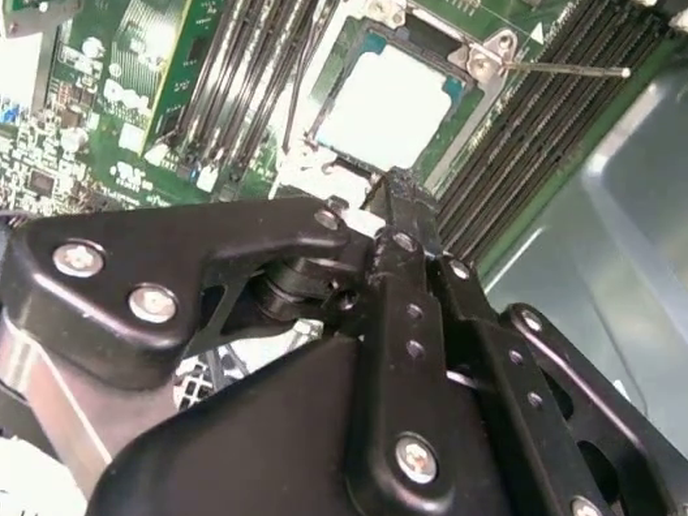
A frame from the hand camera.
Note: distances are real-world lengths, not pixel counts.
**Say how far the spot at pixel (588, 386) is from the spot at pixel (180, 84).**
around 17.7 cm

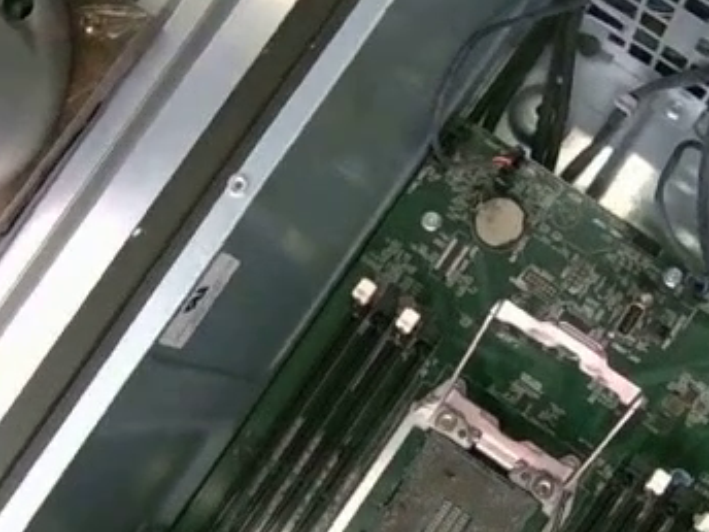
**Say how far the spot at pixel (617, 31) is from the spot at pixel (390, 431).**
around 18.8 cm

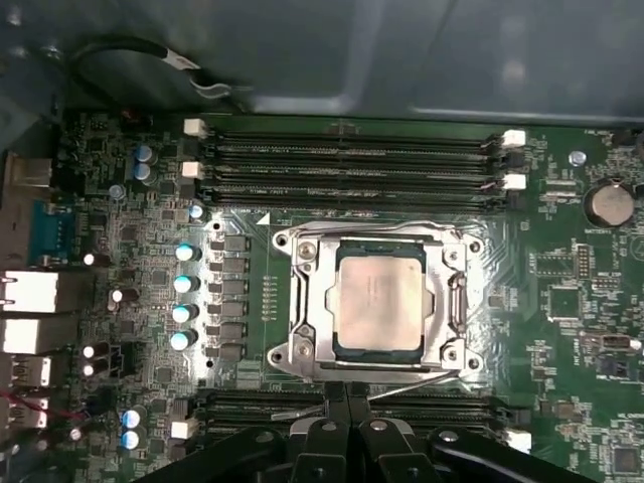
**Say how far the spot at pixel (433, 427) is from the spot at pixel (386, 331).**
around 5.0 cm

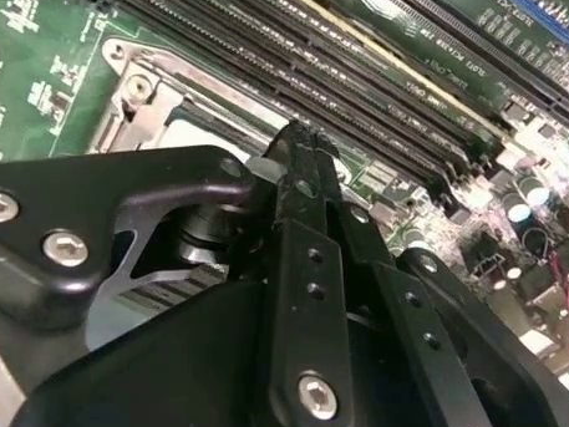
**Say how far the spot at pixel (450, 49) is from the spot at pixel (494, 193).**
around 6.5 cm

